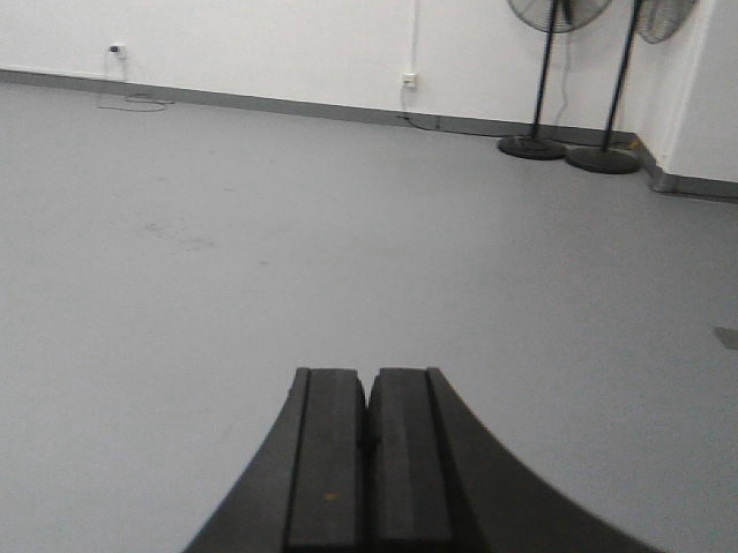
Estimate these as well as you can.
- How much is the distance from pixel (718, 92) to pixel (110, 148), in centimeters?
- Looks like 300.7 centimeters.
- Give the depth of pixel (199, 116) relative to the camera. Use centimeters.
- Approximately 374.3 centimeters.
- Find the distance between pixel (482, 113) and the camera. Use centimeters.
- 355.6 centimeters or so.
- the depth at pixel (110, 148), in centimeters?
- It's about 309.0 centimeters away.
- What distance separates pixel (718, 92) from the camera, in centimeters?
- Depth: 253.1 centimeters.
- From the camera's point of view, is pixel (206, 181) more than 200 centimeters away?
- Yes.
